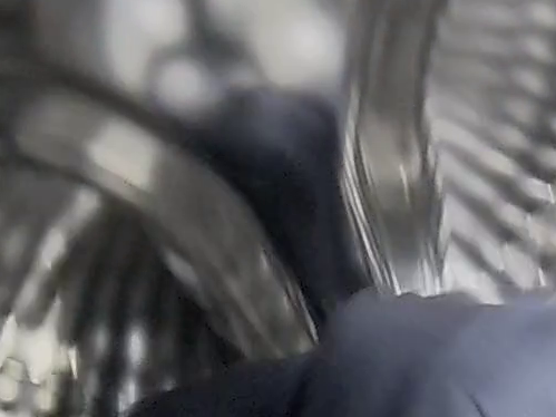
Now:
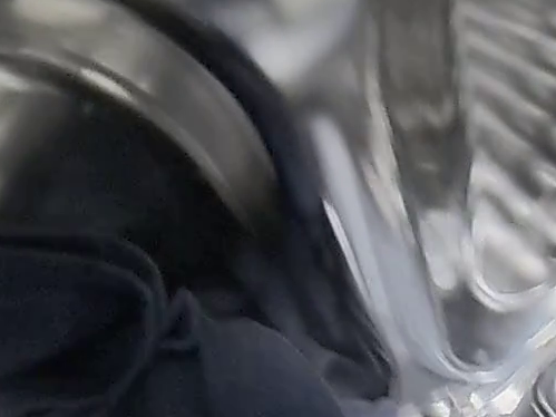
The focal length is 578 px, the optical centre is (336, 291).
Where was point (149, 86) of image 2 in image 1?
[142, 180]
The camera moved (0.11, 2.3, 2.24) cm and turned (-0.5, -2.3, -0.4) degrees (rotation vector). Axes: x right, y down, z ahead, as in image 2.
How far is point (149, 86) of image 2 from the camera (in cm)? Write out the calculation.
Same point in image 1: (142, 180)
Lens distortion: too large to triangulate
Estimated depth ≈ 17.9 cm
